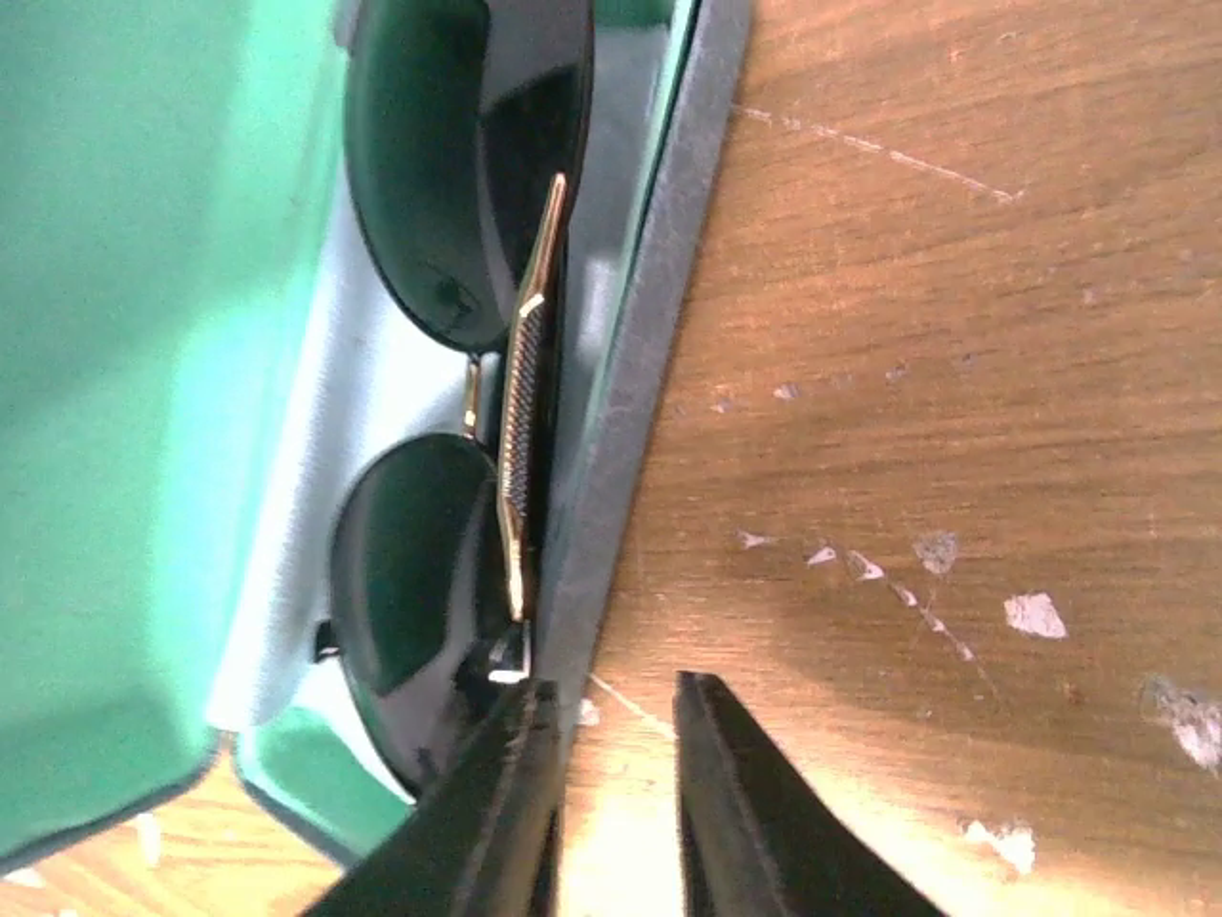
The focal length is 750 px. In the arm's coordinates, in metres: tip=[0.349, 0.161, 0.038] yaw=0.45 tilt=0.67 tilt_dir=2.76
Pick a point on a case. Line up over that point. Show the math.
Case: at (128, 616)
Going straight down, the gripper lands at: (696, 669)
Error right in the picture ≈ -0.092 m
Error up in the picture ≈ 0.007 m
Picture right, in the arm's axes = (cos(yaw), sin(yaw)) = (cos(0.45), sin(0.45)) = (0.900, 0.435)
Picture up, in the arm's axes = (-sin(yaw), cos(yaw)) = (-0.435, 0.900)
Move = error right * picture right + error up * picture up = -0.092 * (0.900, 0.435) + 0.007 * (-0.435, 0.900) = (-0.086, -0.034) m
Target = tip + move = (0.349, 0.161) + (-0.086, -0.034) = (0.263, 0.127) m
Length of the move = sqrt((-0.086)^2 + (-0.034)^2) = 0.092 m
Lined up before the move (within 0.02 m)? 0.092 >= 0.02, so no
